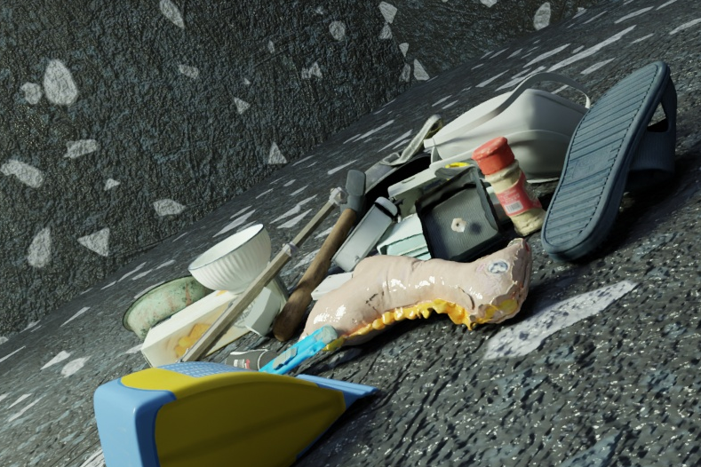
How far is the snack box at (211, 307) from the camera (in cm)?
116.0
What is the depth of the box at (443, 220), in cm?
99.9
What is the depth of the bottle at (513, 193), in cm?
88.8
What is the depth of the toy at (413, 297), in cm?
78.3
